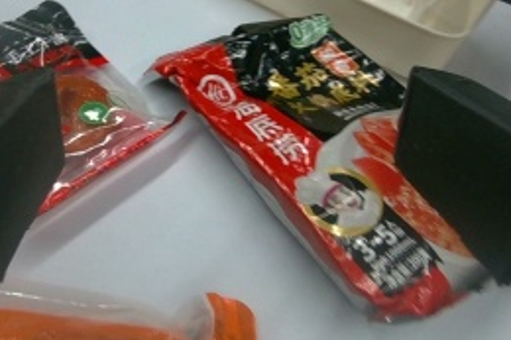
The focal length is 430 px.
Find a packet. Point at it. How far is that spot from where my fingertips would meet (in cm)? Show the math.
Where the fingertips would meet: at (223, 91), depth: about 10.8 cm
Packet: at (291, 95), depth: about 28.9 cm
Forward = object depth - fingertip depth = 28.9 - 10.8 = 18.1 cm
Right of the fingertips: about 5.4 cm
Down from the fingertips: about -0.6 cm
Total distance = sqrt(forward^2 + right^2 + down^2) = sqrt(18.1^2 + 5.4^2 + (-0.6)^2) = 18.9 cm
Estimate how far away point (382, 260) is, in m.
0.18
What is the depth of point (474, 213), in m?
0.08
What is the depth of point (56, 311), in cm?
18.5
